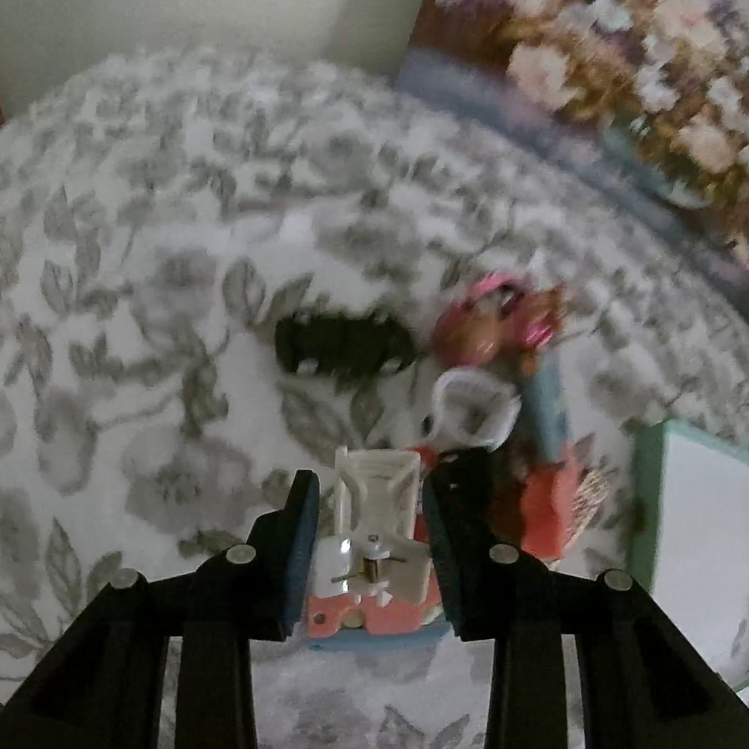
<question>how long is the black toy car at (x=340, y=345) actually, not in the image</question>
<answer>about 74 mm</answer>
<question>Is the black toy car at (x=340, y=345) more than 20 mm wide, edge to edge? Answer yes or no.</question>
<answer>yes</answer>
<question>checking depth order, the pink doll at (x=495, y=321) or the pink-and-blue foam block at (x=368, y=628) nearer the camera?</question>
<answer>the pink-and-blue foam block</answer>
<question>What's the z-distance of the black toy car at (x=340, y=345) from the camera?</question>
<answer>about 198 mm</answer>
